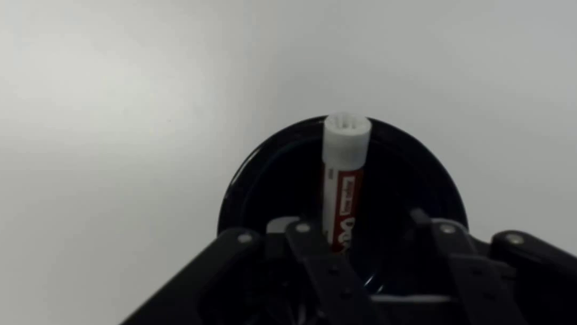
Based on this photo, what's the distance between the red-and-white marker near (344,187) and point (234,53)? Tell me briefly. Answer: Going straight from the red-and-white marker near (344,187) to point (234,53) covers 144 mm.
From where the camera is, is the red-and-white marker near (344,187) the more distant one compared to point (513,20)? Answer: No.
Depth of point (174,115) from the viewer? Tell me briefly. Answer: From the lens, point (174,115) is about 259 mm away.
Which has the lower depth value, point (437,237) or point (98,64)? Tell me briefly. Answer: Out of point (437,237) and point (98,64), closest to the camera is point (437,237).
